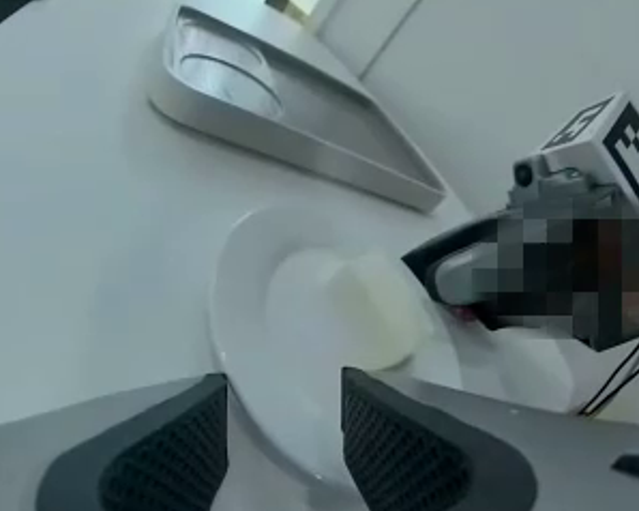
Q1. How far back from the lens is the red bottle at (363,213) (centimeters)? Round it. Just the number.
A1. Not in view.

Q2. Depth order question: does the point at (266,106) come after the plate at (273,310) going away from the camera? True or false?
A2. True.

